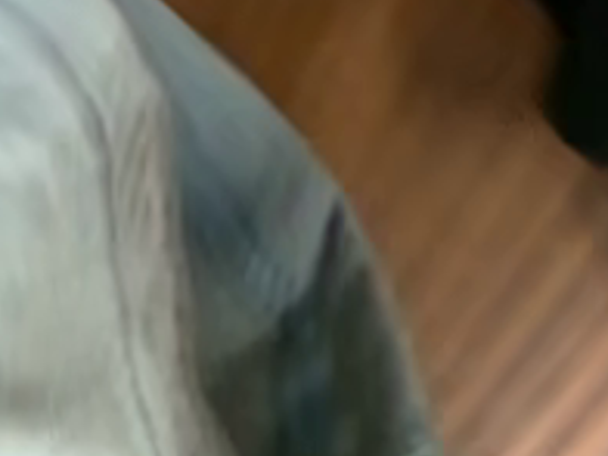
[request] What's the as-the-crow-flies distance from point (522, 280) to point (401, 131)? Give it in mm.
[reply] ~31 millimetres
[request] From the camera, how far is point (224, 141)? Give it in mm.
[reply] ~167 millimetres
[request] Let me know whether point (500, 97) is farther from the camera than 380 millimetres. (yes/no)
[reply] no
